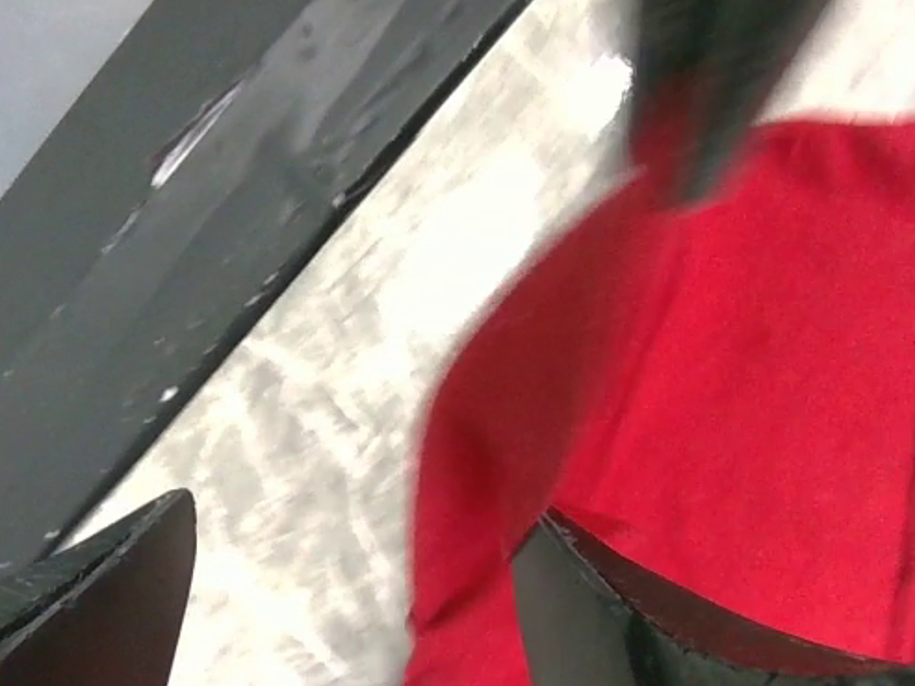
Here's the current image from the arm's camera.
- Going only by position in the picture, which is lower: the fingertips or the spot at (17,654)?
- the spot at (17,654)
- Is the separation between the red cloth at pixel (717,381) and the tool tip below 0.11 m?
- no
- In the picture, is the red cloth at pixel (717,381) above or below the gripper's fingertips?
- above
